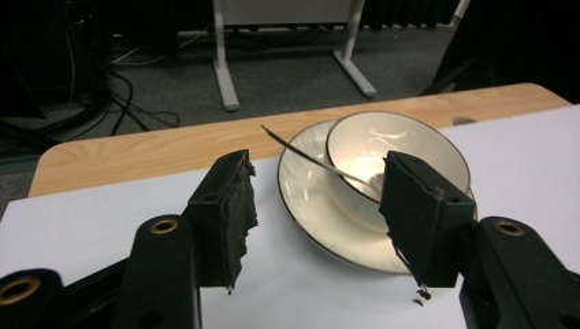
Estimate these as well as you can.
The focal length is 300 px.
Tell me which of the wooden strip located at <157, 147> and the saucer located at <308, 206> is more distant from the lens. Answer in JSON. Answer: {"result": "wooden strip"}
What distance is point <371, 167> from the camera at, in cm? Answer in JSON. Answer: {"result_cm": 28.3}
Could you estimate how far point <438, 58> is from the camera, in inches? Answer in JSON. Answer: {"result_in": 78.9}
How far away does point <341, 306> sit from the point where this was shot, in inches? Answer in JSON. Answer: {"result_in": 8.7}
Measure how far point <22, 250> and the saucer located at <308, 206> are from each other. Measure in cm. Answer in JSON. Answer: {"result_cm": 22.9}
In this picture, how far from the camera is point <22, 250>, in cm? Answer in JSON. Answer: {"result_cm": 22.8}
